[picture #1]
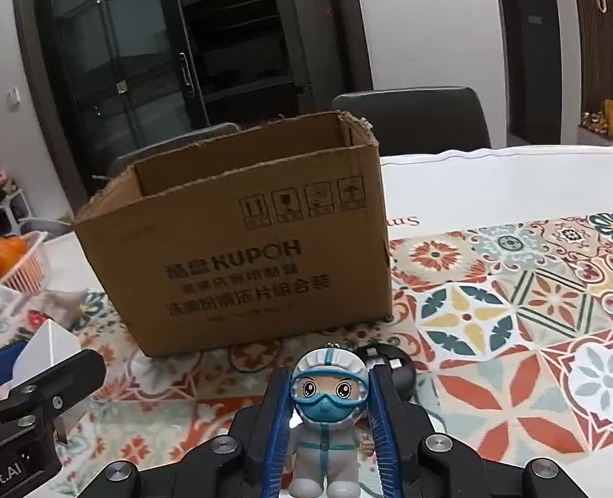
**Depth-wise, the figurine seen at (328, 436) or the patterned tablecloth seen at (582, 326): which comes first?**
the figurine

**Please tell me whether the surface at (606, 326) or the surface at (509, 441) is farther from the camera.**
the surface at (606, 326)

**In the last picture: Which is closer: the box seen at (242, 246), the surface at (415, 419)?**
the surface at (415, 419)

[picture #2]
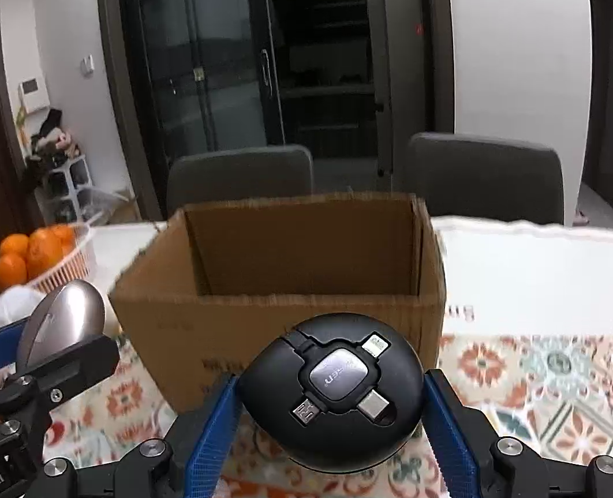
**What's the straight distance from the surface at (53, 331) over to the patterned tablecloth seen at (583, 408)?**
39.5cm

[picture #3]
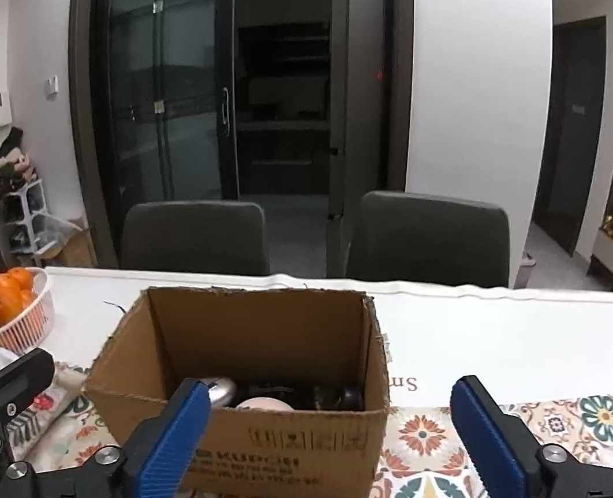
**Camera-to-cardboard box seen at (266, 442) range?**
22.0cm

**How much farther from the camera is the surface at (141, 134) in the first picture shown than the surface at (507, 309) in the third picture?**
96.0cm

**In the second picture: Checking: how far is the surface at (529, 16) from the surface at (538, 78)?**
25.5cm

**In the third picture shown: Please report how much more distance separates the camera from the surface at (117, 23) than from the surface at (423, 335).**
78.1cm

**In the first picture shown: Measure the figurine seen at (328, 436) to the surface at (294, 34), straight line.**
166.2cm

